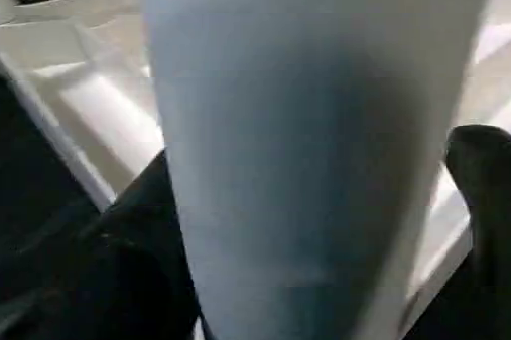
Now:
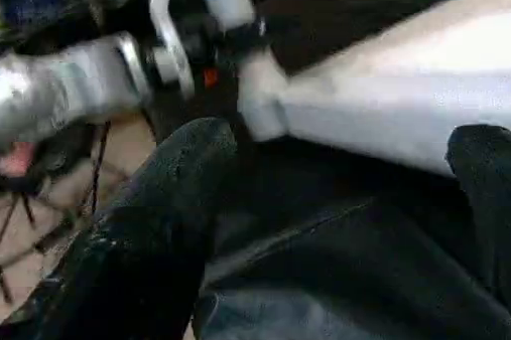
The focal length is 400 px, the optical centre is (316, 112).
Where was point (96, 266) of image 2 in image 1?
on the gripper
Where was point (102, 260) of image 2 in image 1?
on the gripper
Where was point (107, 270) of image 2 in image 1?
on the gripper
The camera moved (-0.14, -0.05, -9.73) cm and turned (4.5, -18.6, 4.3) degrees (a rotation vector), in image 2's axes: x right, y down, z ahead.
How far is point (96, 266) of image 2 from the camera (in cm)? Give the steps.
Same point in image 1: it moves with the camera, so can't triangulate
Depth ≈ 5.8 cm
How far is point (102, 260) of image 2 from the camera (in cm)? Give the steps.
Same point in image 1: it moves with the camera, so can't triangulate
Depth ≈ 5.9 cm
